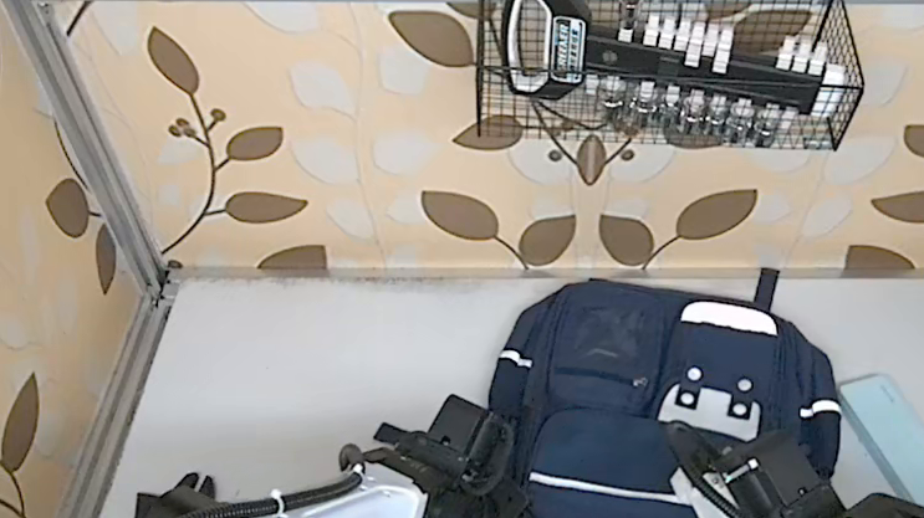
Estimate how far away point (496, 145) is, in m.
1.124
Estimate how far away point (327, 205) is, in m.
1.187
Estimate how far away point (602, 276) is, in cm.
124.4
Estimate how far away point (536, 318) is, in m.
1.137
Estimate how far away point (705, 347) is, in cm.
108.3
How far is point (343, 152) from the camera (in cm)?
112.1
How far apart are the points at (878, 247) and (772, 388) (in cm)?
31.6
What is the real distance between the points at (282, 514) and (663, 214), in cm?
77.9
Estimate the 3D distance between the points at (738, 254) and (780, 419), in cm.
29.4
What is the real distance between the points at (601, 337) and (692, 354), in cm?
11.0
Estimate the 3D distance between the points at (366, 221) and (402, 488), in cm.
61.5
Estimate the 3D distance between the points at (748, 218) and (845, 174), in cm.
13.0
